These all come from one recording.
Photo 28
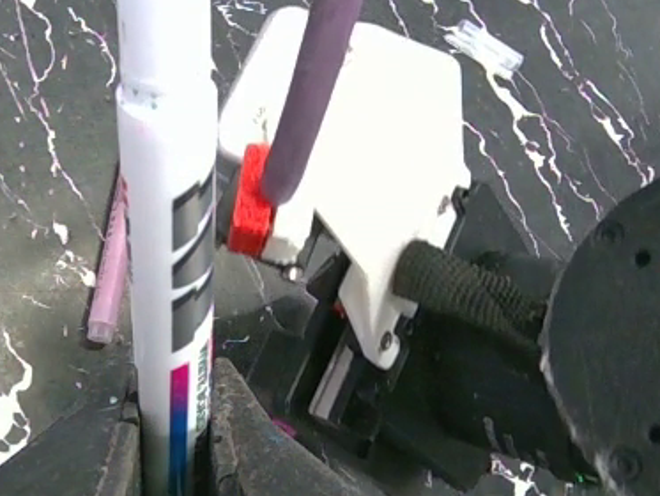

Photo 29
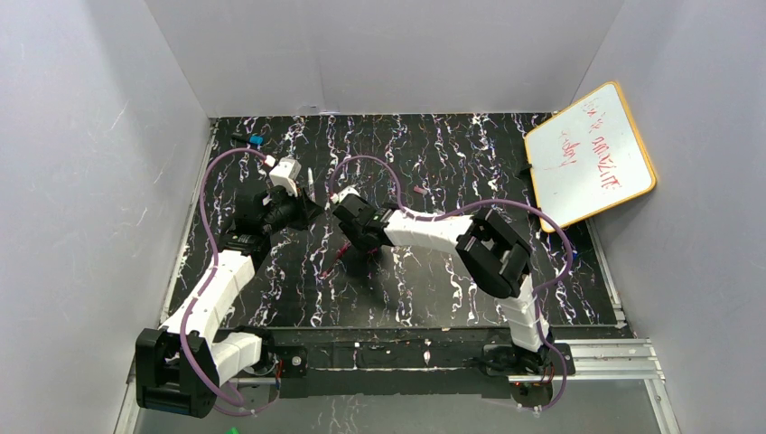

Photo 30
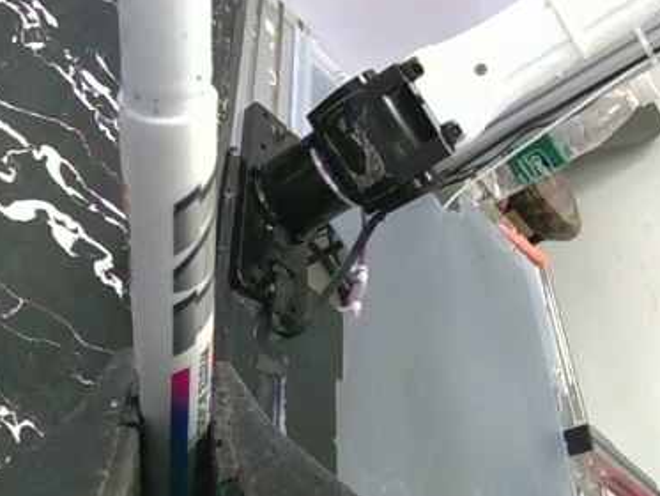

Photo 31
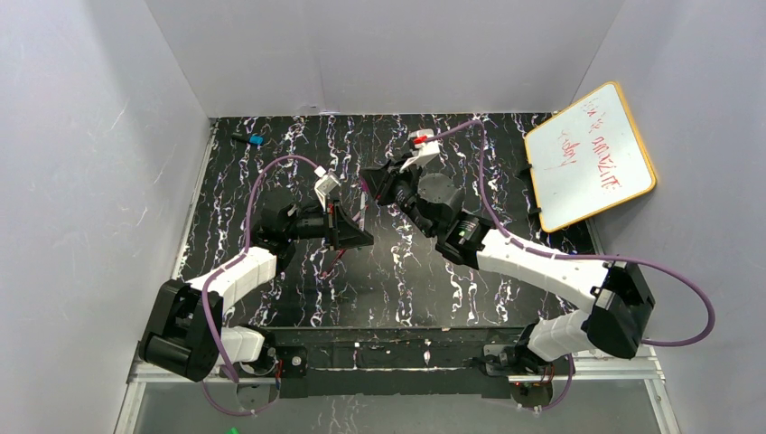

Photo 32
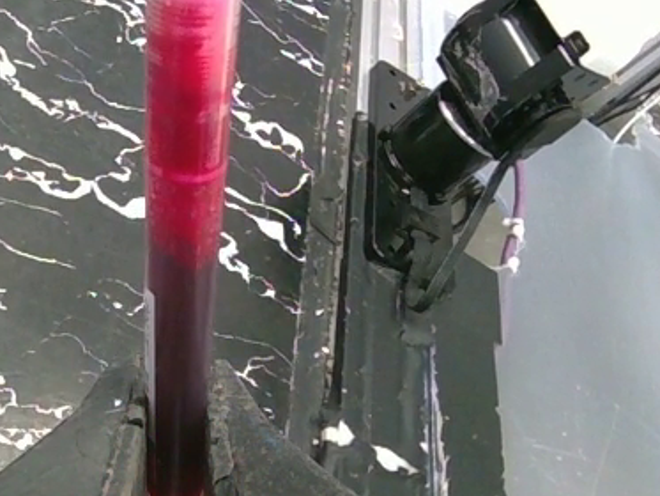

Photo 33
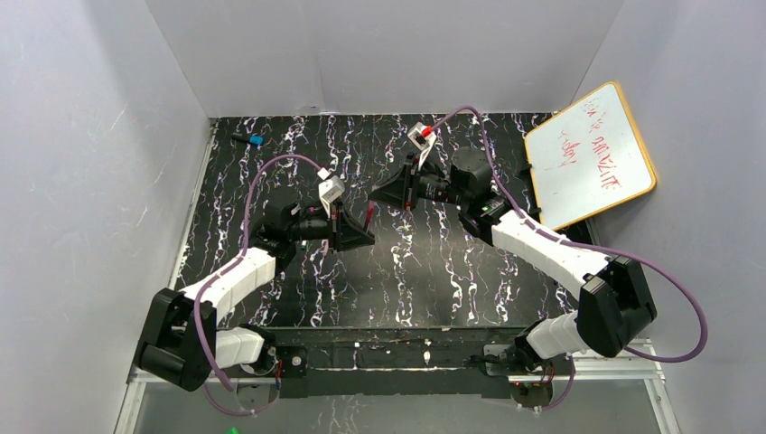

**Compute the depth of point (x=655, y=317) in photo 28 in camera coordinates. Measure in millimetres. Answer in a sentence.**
Looking through the camera, point (x=655, y=317) in photo 28 is about 120 mm away.

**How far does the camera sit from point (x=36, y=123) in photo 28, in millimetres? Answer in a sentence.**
Looking through the camera, point (x=36, y=123) in photo 28 is about 306 mm away.

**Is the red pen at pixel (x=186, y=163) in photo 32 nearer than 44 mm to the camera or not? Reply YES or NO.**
NO.

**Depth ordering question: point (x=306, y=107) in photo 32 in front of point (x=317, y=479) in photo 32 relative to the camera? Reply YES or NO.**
NO.

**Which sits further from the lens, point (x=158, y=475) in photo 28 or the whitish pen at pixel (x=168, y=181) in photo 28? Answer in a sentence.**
Of the whitish pen at pixel (x=168, y=181) in photo 28 and point (x=158, y=475) in photo 28, the one farther from the camera is point (x=158, y=475) in photo 28.

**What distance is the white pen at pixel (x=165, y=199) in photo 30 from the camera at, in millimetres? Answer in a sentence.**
From where the picture was taken, the white pen at pixel (x=165, y=199) in photo 30 is about 77 mm away.

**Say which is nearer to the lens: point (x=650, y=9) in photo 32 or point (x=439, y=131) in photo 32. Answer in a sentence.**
Point (x=650, y=9) in photo 32 and point (x=439, y=131) in photo 32 differ in depth, and the closer of them is point (x=650, y=9) in photo 32.

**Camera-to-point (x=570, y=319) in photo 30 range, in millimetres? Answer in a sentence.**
Relative to the camera, point (x=570, y=319) in photo 30 sits at a depth of 2849 mm.

